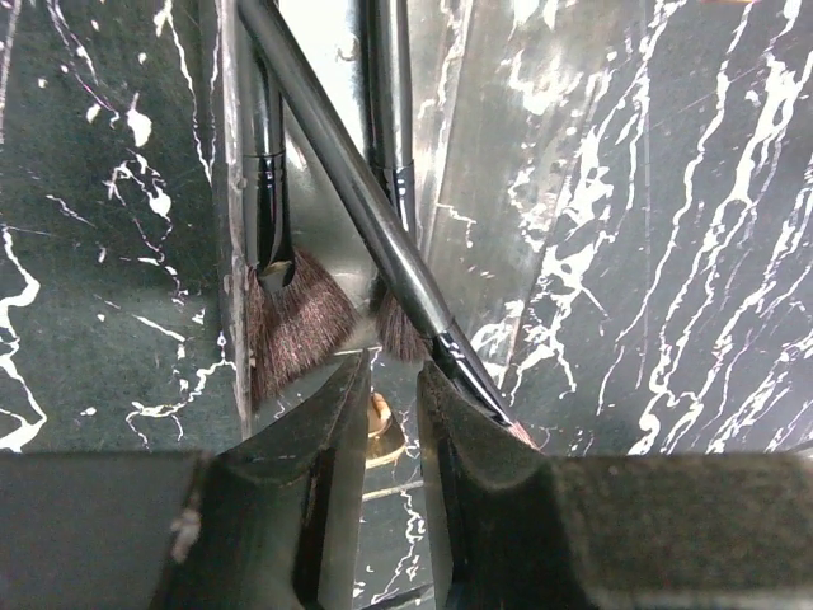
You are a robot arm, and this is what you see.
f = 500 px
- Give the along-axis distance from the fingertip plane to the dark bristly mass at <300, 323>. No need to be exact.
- Roughly 3 cm.
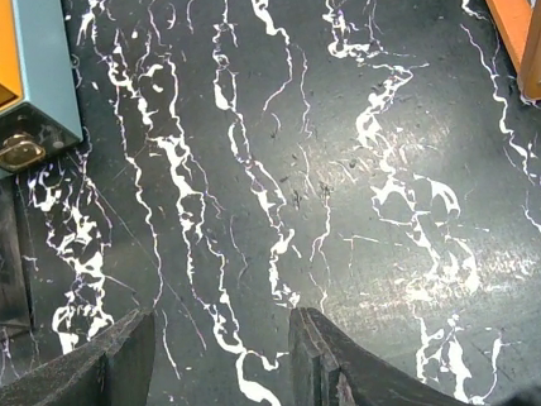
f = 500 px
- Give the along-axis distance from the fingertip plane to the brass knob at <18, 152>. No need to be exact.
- Roughly 26 cm.
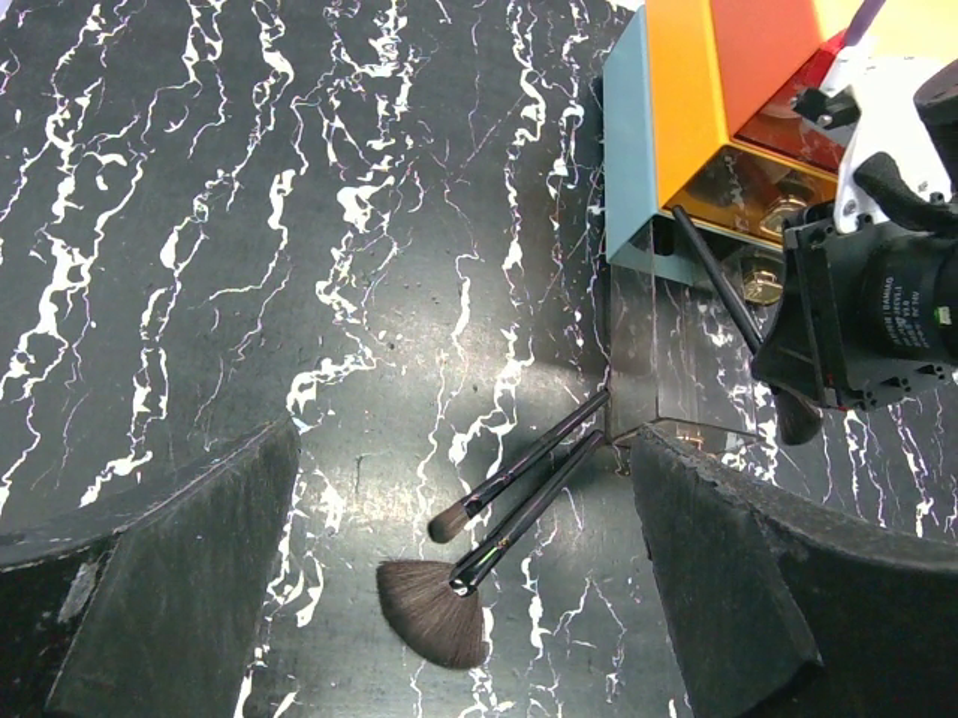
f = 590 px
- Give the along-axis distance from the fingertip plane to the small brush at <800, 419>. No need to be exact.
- Roughly 12 cm.
